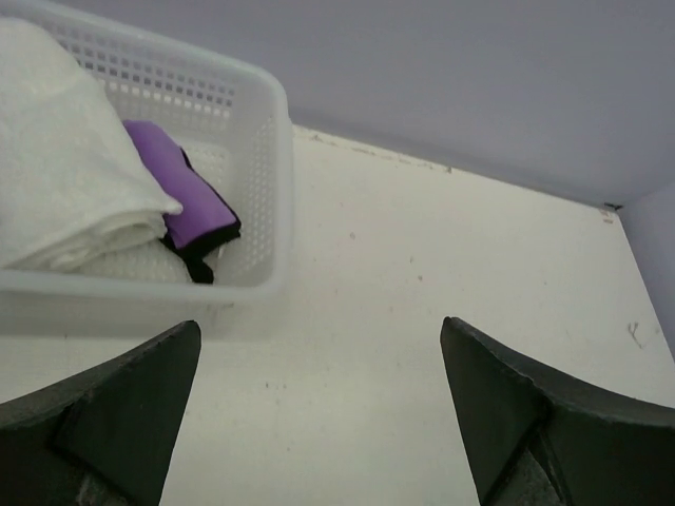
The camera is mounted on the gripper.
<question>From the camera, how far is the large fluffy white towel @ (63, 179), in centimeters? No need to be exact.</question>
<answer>about 31 centimeters</answer>
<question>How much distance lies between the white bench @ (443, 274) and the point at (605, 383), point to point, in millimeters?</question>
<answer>about 318 millimeters</answer>
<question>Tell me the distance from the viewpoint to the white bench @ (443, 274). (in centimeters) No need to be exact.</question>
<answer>about 57 centimeters</answer>
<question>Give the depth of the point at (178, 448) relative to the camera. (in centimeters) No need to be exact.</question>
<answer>about 35 centimeters</answer>
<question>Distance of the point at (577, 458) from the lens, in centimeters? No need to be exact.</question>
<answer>about 7 centimeters</answer>
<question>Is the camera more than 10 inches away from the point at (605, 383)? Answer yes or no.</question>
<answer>yes</answer>
